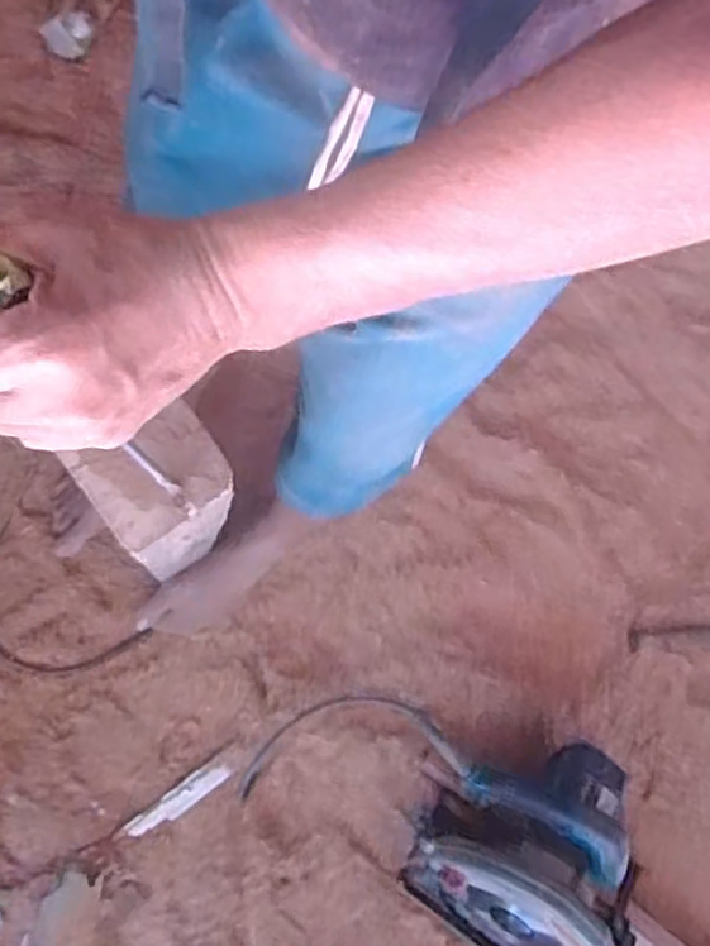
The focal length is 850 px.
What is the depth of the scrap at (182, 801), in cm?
94.7
